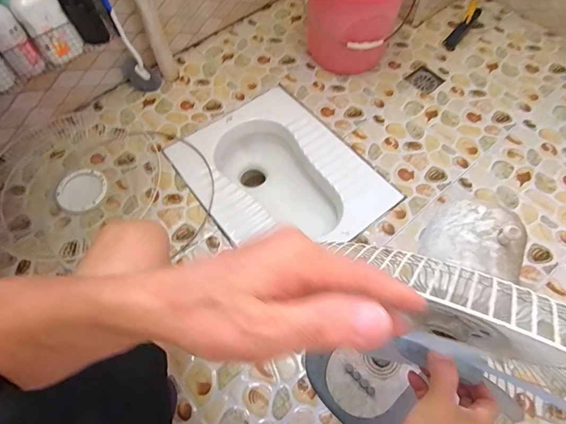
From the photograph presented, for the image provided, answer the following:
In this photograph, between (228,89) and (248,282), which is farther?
(228,89)

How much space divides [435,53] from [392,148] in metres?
0.431

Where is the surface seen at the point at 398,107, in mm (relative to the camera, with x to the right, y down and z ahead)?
(342, -310, 1093)

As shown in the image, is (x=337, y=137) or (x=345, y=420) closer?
(x=345, y=420)

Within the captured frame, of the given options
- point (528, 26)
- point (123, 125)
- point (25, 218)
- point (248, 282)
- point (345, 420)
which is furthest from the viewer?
point (528, 26)

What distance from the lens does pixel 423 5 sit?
1.196 meters

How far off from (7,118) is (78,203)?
1.043 ft

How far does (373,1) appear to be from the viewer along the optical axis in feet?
2.916

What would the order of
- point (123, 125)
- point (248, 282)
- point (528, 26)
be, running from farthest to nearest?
1. point (528, 26)
2. point (123, 125)
3. point (248, 282)

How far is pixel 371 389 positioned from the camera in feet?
2.262

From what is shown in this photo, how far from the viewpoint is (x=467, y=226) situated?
41.2cm

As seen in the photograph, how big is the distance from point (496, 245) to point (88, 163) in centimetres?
100.6

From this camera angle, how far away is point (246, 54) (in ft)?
3.926

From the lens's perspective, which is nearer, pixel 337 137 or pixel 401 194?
pixel 401 194

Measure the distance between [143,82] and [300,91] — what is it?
47.7 centimetres

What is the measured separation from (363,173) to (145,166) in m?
0.588

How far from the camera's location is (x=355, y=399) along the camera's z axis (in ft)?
2.275

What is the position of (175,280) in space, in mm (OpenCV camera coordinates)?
(-58, 37, 199)

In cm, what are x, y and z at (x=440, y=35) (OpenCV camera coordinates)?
(53.1, -59.5, 123.4)

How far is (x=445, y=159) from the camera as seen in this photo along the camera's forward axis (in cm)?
99.9

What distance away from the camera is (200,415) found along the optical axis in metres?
0.722

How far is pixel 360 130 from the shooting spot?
1048 millimetres

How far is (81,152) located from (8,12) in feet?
1.220
